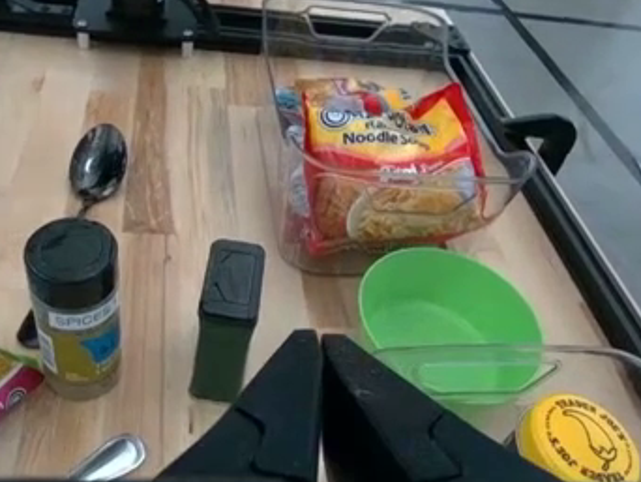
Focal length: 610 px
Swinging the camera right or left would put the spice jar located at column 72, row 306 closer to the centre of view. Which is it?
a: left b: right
a
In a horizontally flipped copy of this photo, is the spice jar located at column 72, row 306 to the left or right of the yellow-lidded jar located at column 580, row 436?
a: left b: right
b
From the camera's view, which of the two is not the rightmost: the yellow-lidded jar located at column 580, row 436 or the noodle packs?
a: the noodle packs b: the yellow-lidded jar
a
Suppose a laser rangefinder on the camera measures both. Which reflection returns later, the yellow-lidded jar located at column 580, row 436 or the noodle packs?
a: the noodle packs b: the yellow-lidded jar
a
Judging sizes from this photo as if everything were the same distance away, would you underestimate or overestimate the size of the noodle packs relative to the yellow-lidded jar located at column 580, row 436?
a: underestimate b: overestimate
a
